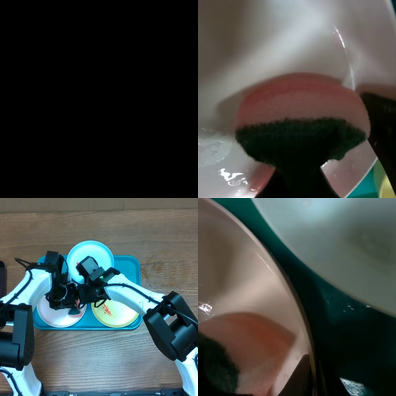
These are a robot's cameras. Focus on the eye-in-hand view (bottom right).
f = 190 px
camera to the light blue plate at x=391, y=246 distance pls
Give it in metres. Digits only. 0.075
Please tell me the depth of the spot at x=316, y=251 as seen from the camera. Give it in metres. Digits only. 0.087
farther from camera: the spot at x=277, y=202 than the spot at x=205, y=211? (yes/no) No
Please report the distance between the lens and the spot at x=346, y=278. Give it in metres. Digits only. 0.083
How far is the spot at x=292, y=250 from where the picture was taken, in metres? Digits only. 0.092
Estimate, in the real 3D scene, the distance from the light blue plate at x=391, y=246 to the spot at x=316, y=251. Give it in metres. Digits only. 0.033
